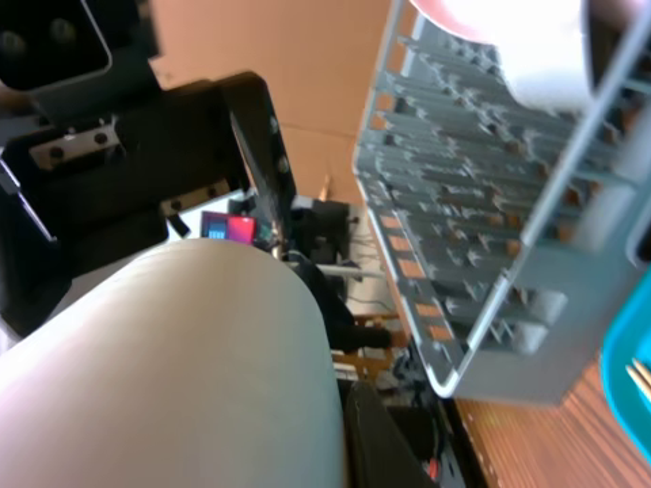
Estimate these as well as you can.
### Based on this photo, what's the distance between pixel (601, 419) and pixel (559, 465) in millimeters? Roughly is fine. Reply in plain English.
It's about 64 millimeters.

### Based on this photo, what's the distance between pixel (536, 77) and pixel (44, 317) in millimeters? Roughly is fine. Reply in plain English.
It's about 268 millimeters.

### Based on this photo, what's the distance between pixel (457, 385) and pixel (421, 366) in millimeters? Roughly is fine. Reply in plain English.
It's about 239 millimeters.

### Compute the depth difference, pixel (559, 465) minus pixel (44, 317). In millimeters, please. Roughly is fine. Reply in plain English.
Something like 185 millimeters.

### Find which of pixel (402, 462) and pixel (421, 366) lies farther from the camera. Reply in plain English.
Pixel (421, 366) is deeper.

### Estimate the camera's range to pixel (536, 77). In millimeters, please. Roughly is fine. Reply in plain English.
Roughly 242 millimeters from the viewpoint.

